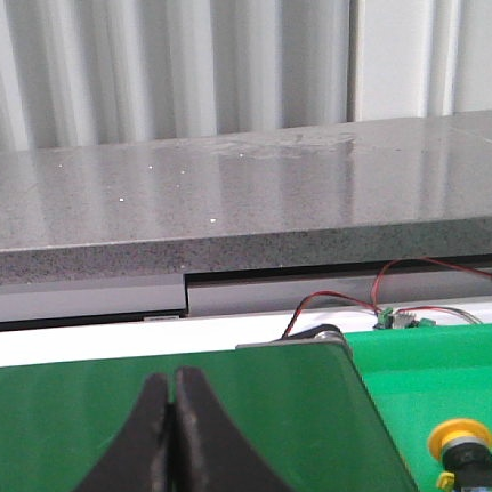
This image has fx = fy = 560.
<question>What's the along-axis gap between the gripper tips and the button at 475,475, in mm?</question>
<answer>166</answer>
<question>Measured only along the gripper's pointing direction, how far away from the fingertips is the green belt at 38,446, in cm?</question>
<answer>16.7</answer>
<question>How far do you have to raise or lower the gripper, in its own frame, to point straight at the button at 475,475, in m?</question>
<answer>0.160 down</answer>
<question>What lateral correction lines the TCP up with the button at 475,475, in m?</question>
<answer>0.172 to the right</answer>
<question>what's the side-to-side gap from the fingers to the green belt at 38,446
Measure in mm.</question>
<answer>80 to the left</answer>
